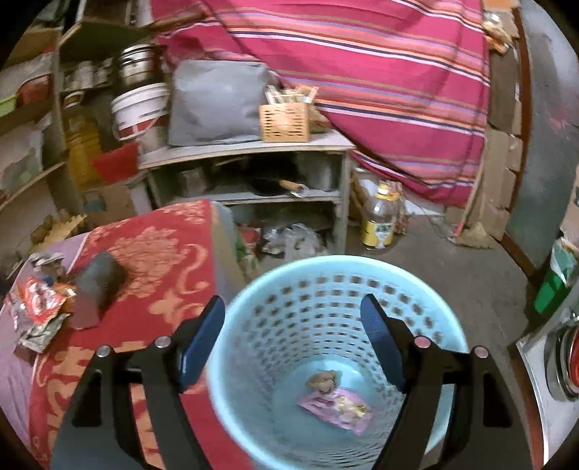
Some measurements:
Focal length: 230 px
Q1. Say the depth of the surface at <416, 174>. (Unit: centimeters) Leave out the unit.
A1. 104.8

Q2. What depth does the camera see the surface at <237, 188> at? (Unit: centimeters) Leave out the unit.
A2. 89.1

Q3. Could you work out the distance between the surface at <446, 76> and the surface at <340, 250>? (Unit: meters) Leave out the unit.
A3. 1.068

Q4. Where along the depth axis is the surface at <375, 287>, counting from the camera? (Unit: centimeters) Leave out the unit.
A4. 27.4

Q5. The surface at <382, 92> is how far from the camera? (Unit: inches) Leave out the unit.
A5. 32.1

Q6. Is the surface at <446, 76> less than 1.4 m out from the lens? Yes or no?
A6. Yes

